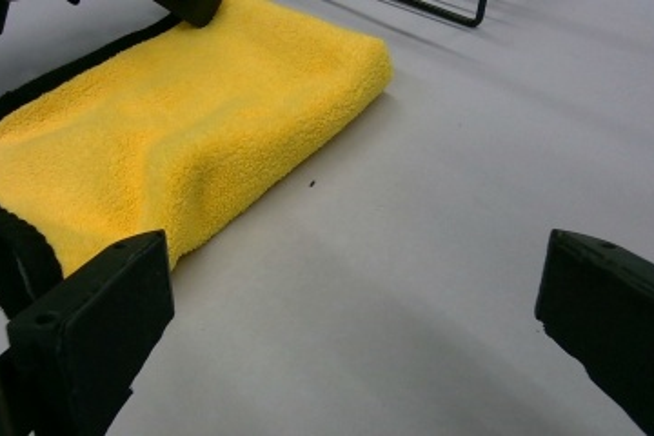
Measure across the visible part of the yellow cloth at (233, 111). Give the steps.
Physical span ≈ 17.3 cm
Edges: (29, 223), (372, 36)
Span in the image = √((372 - 29)² + (223 - 36)²) = 391 px
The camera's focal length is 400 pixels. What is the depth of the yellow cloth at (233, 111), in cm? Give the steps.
Distance from the camera = focal length · physical span / span in the image = 400 · 17.3 / 391 = 17.7 cm
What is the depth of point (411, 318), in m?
0.140
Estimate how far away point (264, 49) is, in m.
0.209
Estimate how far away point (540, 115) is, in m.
0.186
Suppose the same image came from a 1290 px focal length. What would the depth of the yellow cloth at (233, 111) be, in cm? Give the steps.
Distance from the camera = focal length · physical span / span in the image = 1290 · 17.3 / 391 = 57.1 cm
